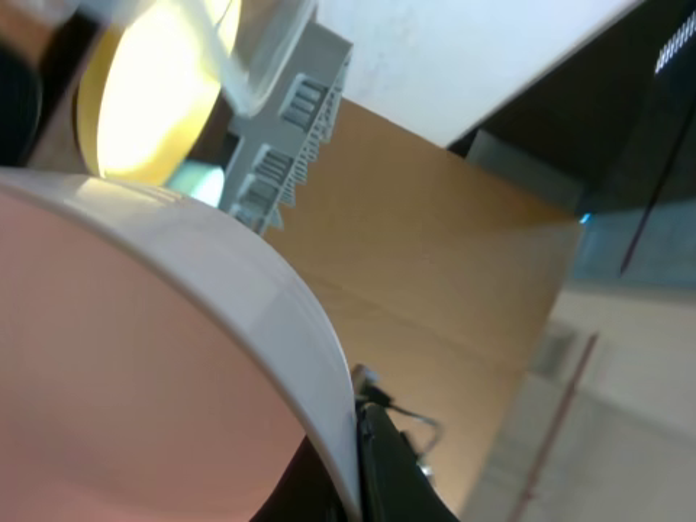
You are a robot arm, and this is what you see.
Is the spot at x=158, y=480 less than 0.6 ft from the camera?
Yes.
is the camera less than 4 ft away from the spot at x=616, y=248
No.
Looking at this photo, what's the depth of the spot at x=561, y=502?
About 8.9 ft.
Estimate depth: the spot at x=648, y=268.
About 8.2 ft.
